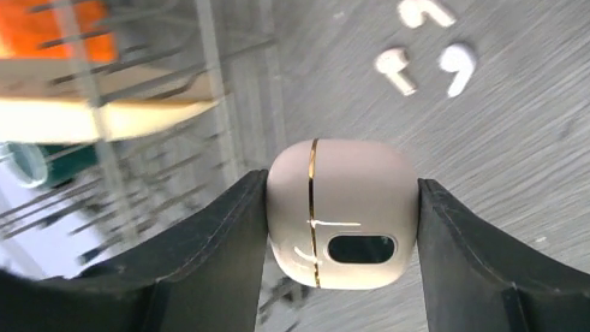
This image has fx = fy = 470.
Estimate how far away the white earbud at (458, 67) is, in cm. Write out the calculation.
Actual size ≈ 2.5 cm
Edges: (453, 45), (464, 86)
Size in the image = sqrt((464 - 453)^2 + (86 - 45)^2) = 42 px
Depth = focal length * actual size / size in the image = 470 * 2.5 / 42 = 28.0 cm
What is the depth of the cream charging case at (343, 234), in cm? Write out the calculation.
Actual size ≈ 4.4 cm
Edges: (343, 140), (343, 288)
Size in the image = 288 - 140 = 148 px
Depth = focal length * actual size / size in the image = 470 * 4.4 / 148 = 14.0 cm
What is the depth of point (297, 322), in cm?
50.4
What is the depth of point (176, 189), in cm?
52.9
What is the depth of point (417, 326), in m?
0.385
